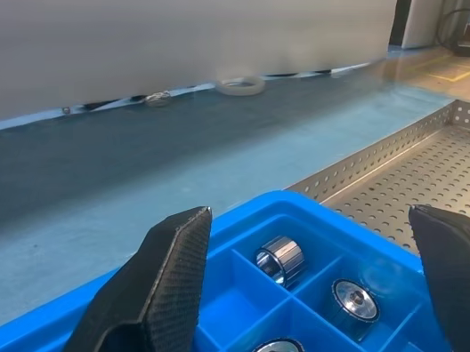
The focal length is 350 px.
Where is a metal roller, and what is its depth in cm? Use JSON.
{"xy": [281, 260], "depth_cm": 23.9}
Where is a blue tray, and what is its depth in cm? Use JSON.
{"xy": [246, 309], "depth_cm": 23.5}
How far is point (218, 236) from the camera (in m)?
0.234
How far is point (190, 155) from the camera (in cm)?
41.8
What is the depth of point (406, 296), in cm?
21.1
